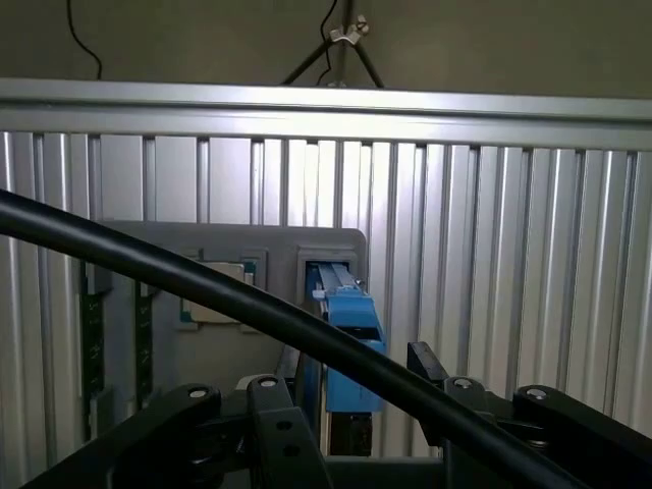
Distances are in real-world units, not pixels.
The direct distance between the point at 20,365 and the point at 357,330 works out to 30 centimeters.
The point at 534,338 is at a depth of 31 centimeters.
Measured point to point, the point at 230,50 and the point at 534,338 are 106 centimeters apart.
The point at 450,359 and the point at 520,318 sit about 6 centimeters from each other.
